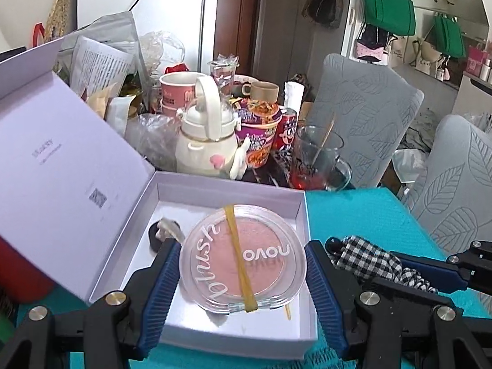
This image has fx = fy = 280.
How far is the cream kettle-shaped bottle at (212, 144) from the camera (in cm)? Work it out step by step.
True span ~ 12.6 cm
Endpoints: (210, 176), (217, 87)
Apparent span = sqrt((217 - 210)**2 + (176 - 87)**2) = 89 px
Depth = focal length * true span / apparent span = 280 * 12.6 / 89 = 39.6 cm
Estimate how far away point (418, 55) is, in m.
1.816
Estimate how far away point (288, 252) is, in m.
0.115
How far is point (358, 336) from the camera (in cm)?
6.3
